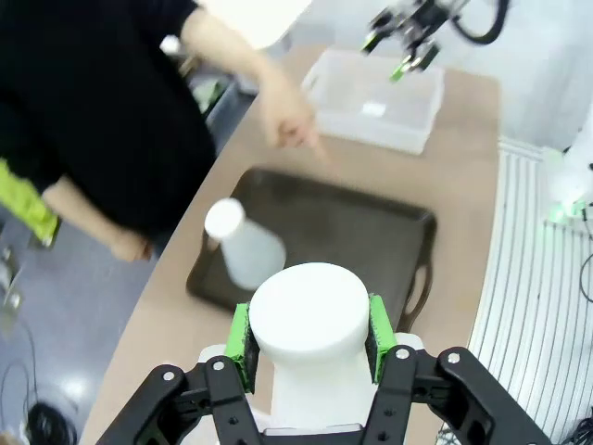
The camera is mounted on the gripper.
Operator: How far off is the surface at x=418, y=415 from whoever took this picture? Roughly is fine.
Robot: The surface at x=418, y=415 sits about 17 inches away.
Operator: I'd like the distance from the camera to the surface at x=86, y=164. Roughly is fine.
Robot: The depth is 22 inches.
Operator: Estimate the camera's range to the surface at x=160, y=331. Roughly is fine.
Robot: Somewhere near 23 inches.
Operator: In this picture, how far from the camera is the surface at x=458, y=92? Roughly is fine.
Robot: Roughly 28 inches from the viewpoint.
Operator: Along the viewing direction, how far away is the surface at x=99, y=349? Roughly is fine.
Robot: Roughly 57 inches.
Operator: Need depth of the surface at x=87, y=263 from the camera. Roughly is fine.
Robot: 66 inches, roughly.
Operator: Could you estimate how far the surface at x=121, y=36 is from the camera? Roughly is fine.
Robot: I'd estimate 19 inches.
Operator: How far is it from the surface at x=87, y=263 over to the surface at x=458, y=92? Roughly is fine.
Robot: Estimated: 77 inches.
